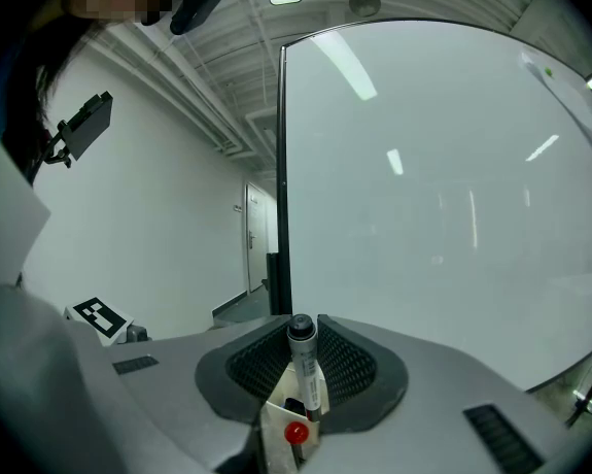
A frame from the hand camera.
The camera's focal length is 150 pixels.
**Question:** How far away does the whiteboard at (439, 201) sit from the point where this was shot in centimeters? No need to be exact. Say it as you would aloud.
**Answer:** Fifteen centimetres

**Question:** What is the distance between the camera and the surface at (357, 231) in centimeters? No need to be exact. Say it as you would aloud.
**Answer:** Twenty centimetres

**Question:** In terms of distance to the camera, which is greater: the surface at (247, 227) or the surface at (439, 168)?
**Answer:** The surface at (247, 227)

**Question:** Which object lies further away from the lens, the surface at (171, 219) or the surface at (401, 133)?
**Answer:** The surface at (171, 219)

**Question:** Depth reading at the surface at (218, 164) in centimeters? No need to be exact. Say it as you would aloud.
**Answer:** One hundred ninety-nine centimetres

